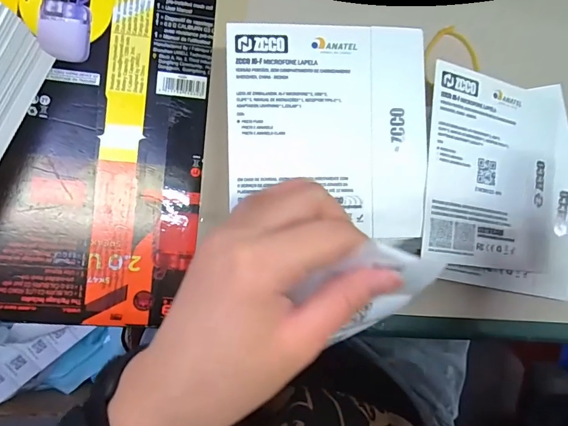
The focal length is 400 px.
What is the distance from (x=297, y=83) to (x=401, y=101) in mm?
62

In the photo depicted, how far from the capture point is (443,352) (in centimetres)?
41.3

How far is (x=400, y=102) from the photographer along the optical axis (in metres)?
0.23

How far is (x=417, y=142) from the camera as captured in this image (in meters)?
0.23

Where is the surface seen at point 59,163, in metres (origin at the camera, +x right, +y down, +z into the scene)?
(-0.136, -0.030, 0.245)

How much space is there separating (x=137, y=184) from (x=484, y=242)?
8.58 inches

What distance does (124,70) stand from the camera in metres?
0.25

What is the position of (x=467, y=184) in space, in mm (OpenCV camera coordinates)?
(112, -17, 246)

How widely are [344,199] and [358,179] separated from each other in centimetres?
1.4

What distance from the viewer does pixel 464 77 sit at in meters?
0.25

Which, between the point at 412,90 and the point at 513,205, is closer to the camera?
the point at 412,90

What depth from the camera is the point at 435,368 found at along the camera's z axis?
0.41 metres

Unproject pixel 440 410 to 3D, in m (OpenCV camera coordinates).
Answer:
(0.157, 0.198, 0.405)

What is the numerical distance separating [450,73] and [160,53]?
0.18 meters

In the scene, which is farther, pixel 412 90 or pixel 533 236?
pixel 533 236

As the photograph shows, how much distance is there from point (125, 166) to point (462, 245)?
0.692 feet

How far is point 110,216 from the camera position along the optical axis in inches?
9.73

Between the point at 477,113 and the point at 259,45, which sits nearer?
the point at 259,45

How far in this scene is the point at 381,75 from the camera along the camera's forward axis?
0.23m

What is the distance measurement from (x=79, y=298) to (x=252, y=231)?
0.15 meters

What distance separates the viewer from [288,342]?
150 millimetres
